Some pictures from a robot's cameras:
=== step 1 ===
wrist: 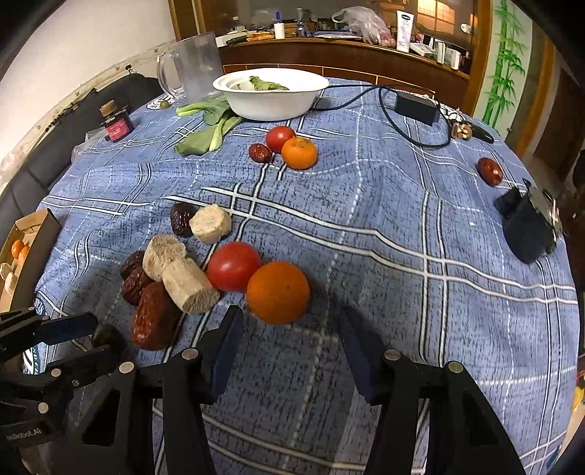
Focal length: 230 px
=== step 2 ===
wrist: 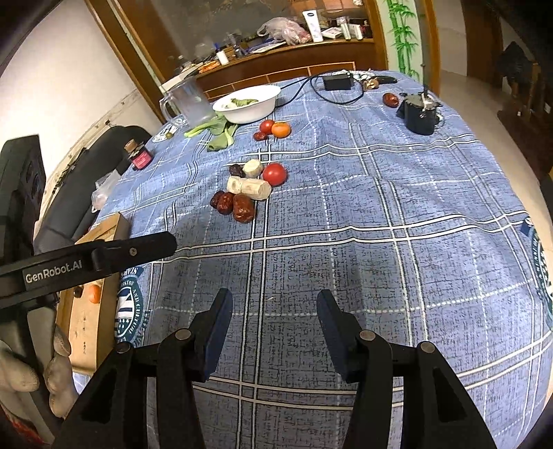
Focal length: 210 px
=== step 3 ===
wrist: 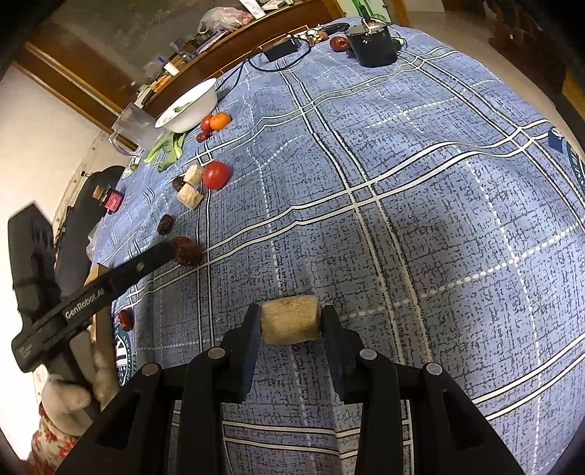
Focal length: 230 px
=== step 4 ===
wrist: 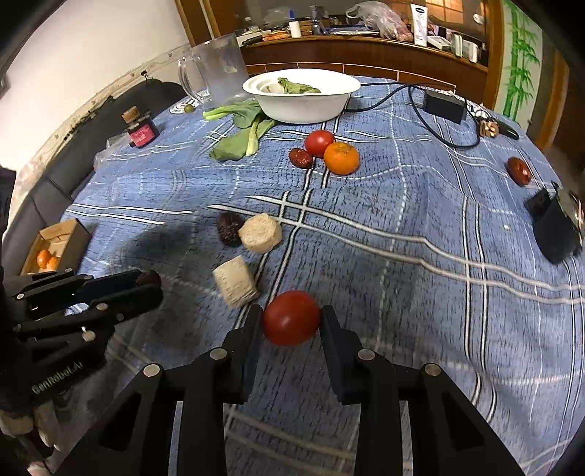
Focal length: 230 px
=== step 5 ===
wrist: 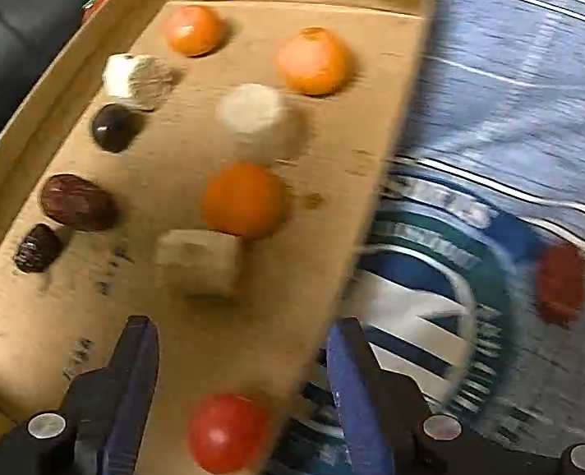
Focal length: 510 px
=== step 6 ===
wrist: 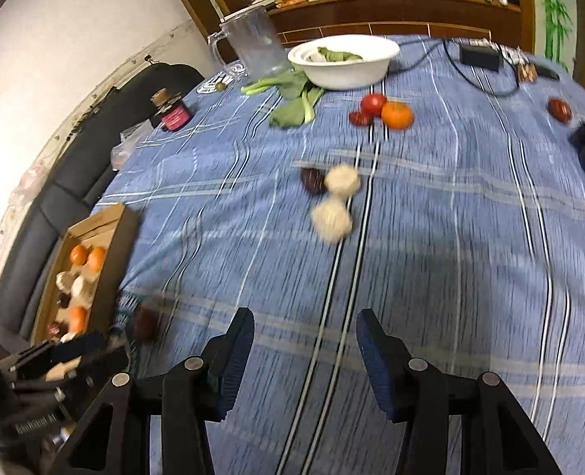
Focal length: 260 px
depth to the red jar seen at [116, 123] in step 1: 0.294 m
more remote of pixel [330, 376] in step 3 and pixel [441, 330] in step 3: Pixel [330, 376] in step 3
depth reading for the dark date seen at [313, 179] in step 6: 0.213 m
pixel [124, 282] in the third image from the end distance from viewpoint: 0.132 m
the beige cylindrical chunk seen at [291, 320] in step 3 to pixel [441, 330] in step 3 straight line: 0.083 m
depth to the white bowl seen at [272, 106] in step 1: 0.222 m
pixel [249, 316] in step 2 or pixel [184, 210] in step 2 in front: Pixel [249, 316] in step 2
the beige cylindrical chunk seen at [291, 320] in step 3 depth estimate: 0.114 m
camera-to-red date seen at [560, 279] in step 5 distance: 0.172 m
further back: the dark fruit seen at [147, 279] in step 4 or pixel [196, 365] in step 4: The dark fruit seen at [147, 279] in step 4
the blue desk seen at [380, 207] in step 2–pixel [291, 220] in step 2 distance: 0.104 m
